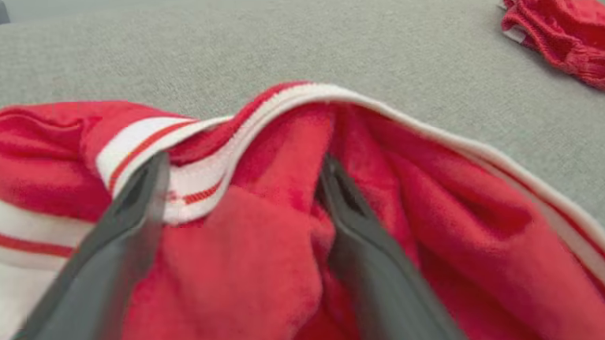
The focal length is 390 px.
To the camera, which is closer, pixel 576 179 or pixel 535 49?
pixel 576 179

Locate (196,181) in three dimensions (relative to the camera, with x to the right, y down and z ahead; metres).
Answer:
(-0.027, 0.003, 0.096)

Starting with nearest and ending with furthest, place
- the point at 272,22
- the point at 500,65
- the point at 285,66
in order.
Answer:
1. the point at 285,66
2. the point at 272,22
3. the point at 500,65

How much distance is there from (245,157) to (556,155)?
248 millimetres

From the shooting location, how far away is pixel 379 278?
7.6cm

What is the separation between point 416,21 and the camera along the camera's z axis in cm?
36.4

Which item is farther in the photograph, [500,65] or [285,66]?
[500,65]

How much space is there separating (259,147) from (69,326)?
59 mm

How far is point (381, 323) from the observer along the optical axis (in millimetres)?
71

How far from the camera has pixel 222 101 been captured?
213mm

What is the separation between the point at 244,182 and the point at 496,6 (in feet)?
1.51

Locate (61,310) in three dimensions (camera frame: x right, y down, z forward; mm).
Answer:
(-39, 23, 58)

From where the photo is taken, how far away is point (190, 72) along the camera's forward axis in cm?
22.4

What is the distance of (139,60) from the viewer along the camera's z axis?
0.729 ft

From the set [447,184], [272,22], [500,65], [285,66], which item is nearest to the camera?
[447,184]

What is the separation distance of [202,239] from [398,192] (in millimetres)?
59

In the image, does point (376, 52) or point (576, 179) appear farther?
point (376, 52)

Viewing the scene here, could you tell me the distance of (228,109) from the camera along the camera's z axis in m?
0.21

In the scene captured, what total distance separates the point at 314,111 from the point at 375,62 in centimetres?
19.9

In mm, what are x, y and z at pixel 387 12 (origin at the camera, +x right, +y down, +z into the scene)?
(77, -145, 363)

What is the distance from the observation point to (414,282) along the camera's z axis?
0.07 metres

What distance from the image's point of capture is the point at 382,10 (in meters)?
0.36

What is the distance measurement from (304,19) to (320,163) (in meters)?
0.25
